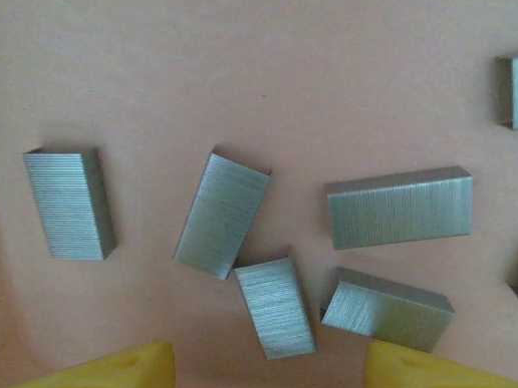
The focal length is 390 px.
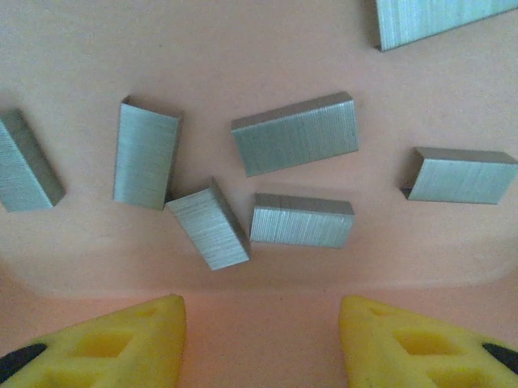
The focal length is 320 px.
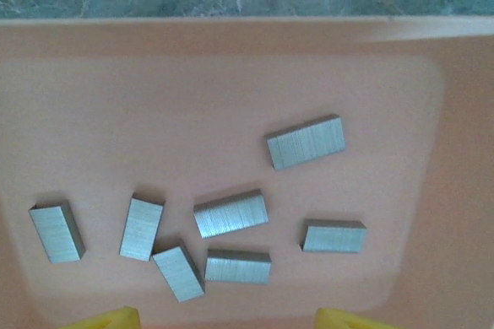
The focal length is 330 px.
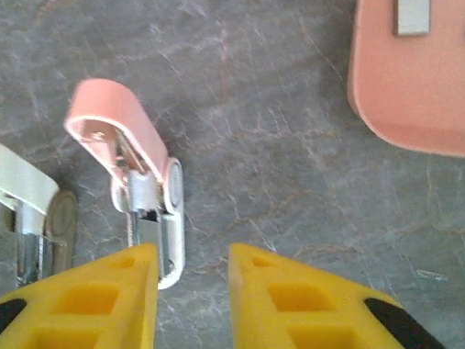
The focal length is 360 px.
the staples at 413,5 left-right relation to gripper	Right.
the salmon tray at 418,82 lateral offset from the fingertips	9.8 centimeters to the right.
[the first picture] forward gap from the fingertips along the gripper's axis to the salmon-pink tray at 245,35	1.0 centimeters.
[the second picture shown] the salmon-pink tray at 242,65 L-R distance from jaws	0.5 centimeters to the left.
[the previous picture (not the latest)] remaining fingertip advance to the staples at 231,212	4.5 centimeters.
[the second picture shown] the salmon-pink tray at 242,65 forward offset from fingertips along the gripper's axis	0.5 centimeters.
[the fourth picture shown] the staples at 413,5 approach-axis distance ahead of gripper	8.9 centimeters.
